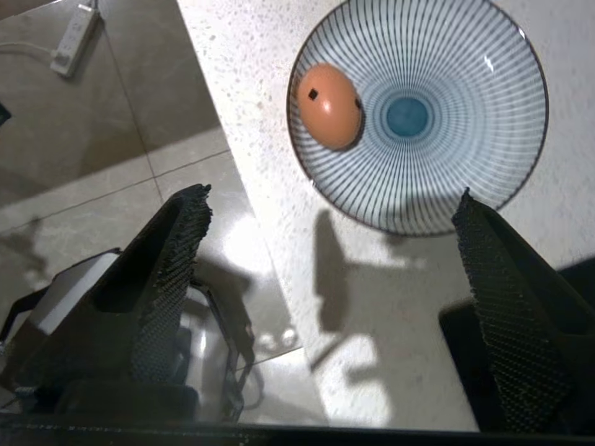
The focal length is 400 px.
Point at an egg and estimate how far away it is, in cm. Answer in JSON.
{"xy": [328, 106], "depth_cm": 26.1}
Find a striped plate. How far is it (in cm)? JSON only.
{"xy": [490, 55], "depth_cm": 28.5}
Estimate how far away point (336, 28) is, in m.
0.283
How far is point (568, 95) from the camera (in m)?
0.304
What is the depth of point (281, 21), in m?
0.311
